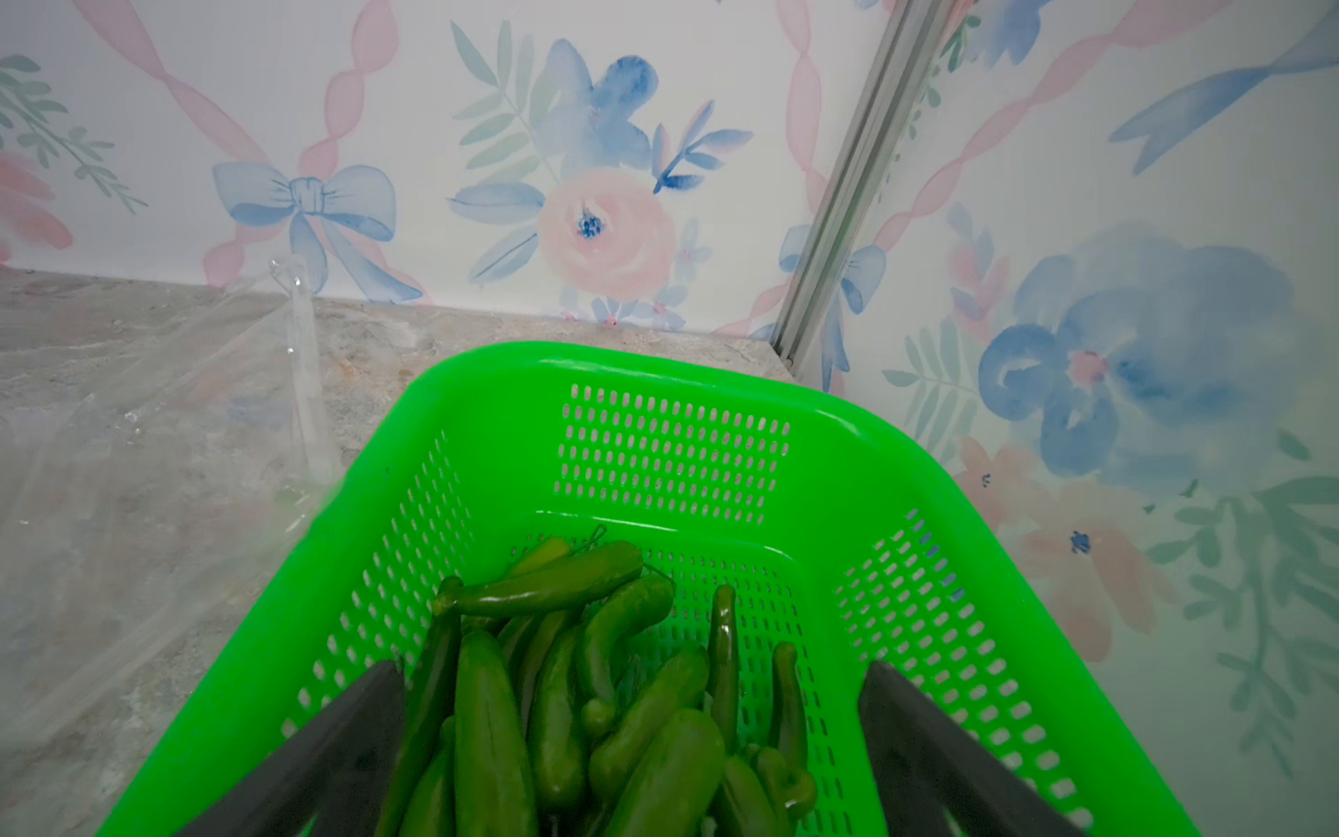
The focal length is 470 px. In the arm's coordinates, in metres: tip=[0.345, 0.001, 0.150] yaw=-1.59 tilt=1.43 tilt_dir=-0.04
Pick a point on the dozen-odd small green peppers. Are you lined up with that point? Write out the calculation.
Dozen-odd small green peppers: at (551, 586)
Going straight down, the gripper lands at: (610, 801)
Offset right in the picture ≈ -0.029 m
Offset up in the picture ≈ 0.083 m
Picture right, in the arm's axes = (cos(yaw), sin(yaw)) = (cos(-1.59), sin(-1.59)) = (-0.019, -1.000)
Picture up, in the arm's axes = (-sin(yaw), cos(yaw)) = (1.000, -0.019)
Move = offset right * picture right + offset up * picture up = -0.029 * (-0.019, -1.000) + 0.083 * (1.000, -0.019) = (0.084, 0.027) m
Goal = tip + move = (0.345, 0.001) + (0.084, 0.027) = (0.429, 0.028) m
Distance to move = sqrt(0.084^2 + 0.027^2) = 0.088 m
Lined up (within 0.02 m)? 0.088 >= 0.02, so no
